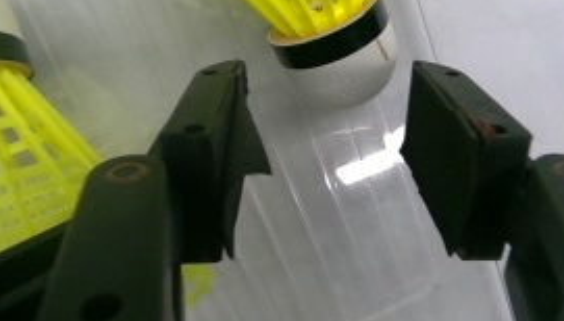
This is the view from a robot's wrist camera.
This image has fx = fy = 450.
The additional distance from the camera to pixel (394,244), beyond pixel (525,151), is 67 mm.
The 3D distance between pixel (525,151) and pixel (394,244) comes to 72 mm.
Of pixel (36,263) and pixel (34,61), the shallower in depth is pixel (36,263).
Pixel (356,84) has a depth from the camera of 94 mm.
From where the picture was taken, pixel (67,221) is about 77 mm away.
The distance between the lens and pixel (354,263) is 137 mm.
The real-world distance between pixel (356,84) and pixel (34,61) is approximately 77 mm.
